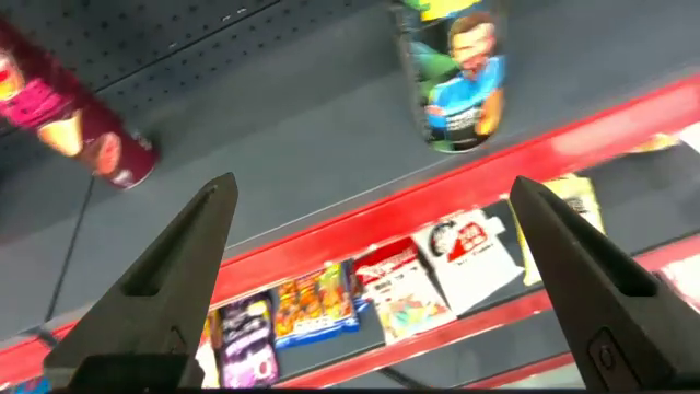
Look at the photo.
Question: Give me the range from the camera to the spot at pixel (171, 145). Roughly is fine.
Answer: approximately 44cm

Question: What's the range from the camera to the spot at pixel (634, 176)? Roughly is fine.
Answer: approximately 65cm

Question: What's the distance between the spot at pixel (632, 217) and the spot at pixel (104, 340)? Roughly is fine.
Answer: approximately 76cm

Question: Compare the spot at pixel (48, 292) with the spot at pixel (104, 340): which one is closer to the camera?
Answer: the spot at pixel (104, 340)

